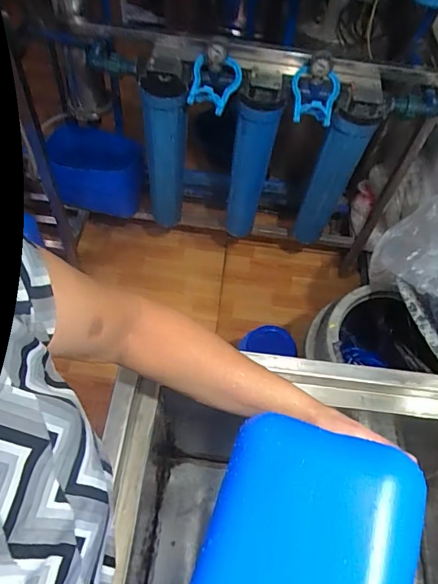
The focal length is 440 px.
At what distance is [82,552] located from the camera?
11.99 inches

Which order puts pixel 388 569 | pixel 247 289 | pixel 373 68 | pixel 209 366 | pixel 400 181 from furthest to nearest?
1. pixel 247 289
2. pixel 400 181
3. pixel 373 68
4. pixel 209 366
5. pixel 388 569

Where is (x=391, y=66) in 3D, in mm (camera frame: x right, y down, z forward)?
(446, -583, 1124)

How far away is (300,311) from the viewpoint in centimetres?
180.3

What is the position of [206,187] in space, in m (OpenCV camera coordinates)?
(-0.050, -0.423, 1.761)

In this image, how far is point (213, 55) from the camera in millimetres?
1050

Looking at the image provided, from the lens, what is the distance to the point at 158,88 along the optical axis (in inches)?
43.04

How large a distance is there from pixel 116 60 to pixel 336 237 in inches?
45.01

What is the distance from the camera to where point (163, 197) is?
1409 mm

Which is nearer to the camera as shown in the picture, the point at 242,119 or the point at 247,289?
the point at 242,119

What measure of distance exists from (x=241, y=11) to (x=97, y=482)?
195.2 centimetres

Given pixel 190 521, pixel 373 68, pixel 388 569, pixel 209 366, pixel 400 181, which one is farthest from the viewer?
pixel 400 181

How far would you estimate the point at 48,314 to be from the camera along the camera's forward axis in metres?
0.30

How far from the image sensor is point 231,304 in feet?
6.13

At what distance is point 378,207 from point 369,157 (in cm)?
23.4

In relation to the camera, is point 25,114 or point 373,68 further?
point 25,114

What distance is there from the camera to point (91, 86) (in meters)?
1.29

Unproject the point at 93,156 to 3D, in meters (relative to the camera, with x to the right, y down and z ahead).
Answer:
(-0.436, -0.468, 1.510)

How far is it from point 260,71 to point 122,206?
71.8 cm

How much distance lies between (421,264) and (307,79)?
0.56 meters

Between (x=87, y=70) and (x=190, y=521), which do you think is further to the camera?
(x=87, y=70)

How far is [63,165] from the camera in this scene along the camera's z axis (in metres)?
1.46

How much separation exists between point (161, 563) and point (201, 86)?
104.3cm
